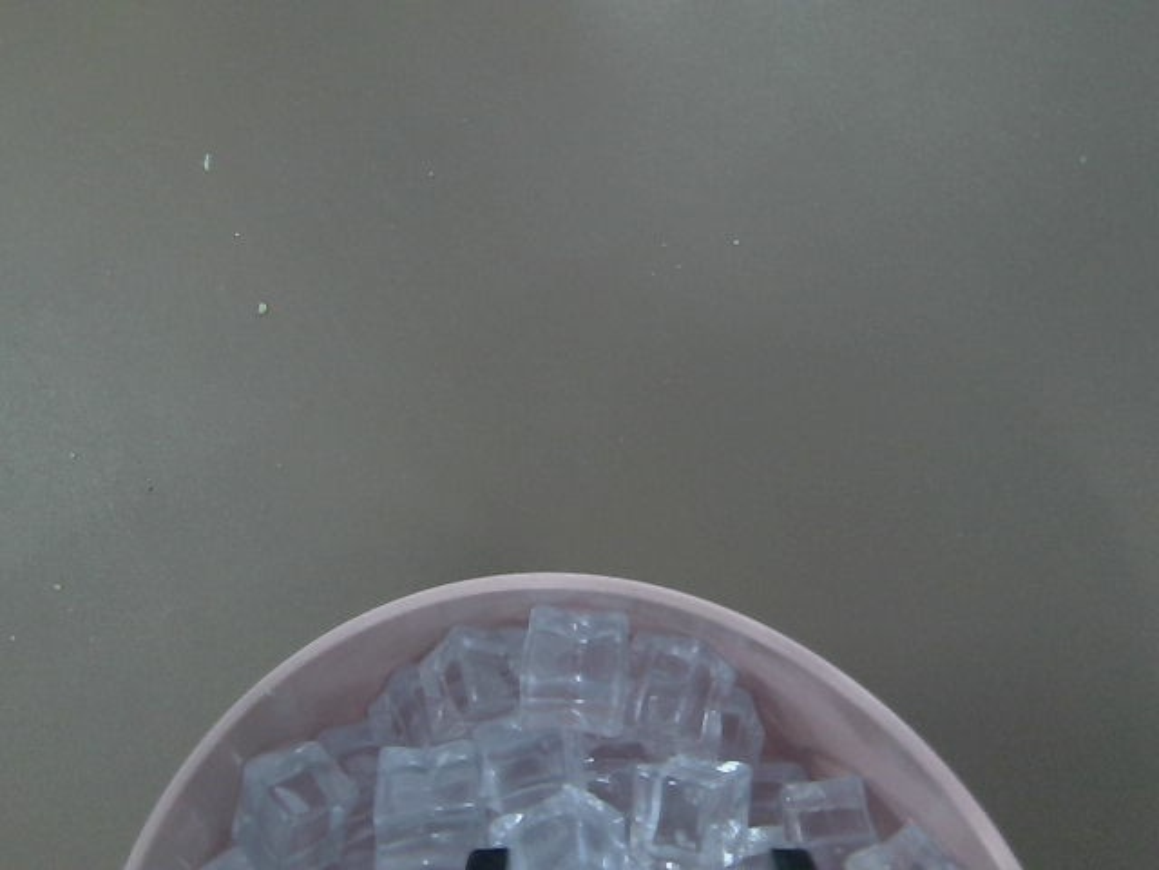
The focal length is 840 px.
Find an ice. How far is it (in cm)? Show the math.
Pixel: (573, 680)
Opposite edges: (523, 665), (628, 675)
Size in pixels = sqrt((628 - 523)^2 + (675 - 665)^2) = 105 px
Real size ≈ 2.4 cm
Distance = focal length * real size / size in pixels = 840 * 2.4 / 105 = 19.2 cm
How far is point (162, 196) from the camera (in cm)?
33.9
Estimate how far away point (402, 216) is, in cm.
31.6
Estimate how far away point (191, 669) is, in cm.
29.2
